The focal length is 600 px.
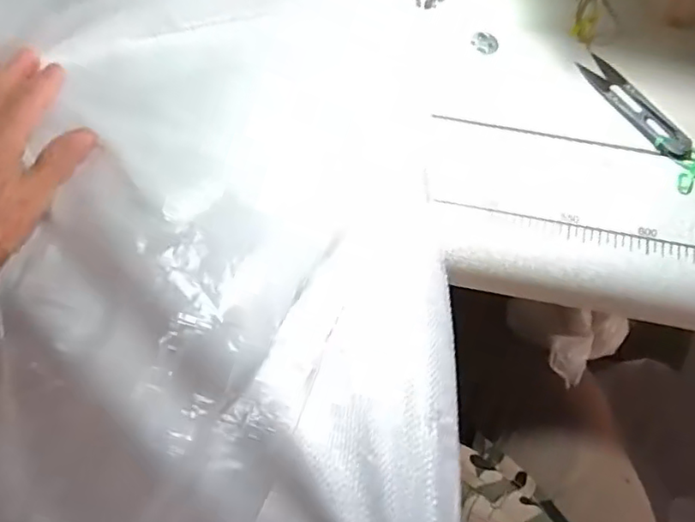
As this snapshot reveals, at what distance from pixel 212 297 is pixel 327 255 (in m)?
0.071

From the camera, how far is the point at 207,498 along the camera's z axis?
29.5 centimetres

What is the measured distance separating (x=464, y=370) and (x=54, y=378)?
0.409m

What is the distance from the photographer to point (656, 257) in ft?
1.191

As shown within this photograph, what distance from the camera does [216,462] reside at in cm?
29.7

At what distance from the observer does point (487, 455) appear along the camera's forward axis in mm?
541

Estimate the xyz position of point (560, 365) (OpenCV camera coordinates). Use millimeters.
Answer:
(193, 95, 526)

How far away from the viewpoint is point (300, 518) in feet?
0.973

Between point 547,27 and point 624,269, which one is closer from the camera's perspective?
point 624,269

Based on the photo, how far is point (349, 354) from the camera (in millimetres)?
328

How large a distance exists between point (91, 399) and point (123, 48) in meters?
0.246

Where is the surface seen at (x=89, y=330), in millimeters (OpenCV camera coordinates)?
(-146, 40, 354)

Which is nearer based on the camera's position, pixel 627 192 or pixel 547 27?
pixel 627 192

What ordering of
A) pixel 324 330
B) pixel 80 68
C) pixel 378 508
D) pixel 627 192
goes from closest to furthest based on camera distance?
pixel 378 508
pixel 324 330
pixel 627 192
pixel 80 68

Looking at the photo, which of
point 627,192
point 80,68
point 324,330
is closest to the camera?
point 324,330

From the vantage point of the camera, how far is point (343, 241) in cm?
36.5

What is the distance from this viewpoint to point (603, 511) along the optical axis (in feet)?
1.494

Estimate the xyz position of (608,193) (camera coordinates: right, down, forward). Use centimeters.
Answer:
(17.0, -4.4, 38.2)

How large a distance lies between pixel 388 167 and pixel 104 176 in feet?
0.591

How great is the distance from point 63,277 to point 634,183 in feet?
1.195

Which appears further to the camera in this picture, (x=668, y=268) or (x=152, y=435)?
(x=668, y=268)

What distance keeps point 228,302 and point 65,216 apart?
135 millimetres

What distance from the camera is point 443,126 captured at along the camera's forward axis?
1.349 ft
